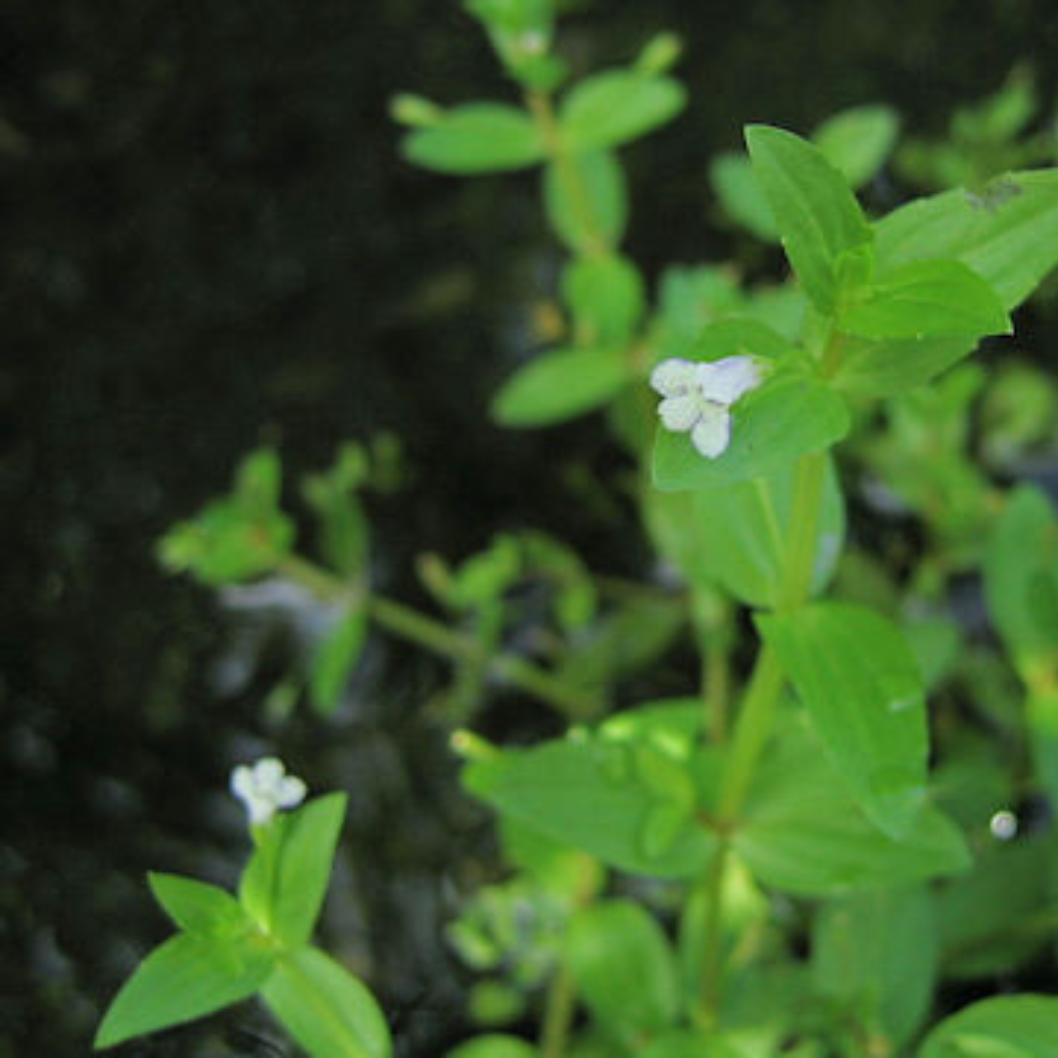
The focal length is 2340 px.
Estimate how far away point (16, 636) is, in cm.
27.9
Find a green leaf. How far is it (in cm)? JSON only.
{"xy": [592, 803], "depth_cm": 21.1}
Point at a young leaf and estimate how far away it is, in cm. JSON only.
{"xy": [997, 230], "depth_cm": 18.1}
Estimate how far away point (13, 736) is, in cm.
27.1
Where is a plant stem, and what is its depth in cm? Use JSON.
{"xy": [442, 639], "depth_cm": 27.4}
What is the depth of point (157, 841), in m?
0.264
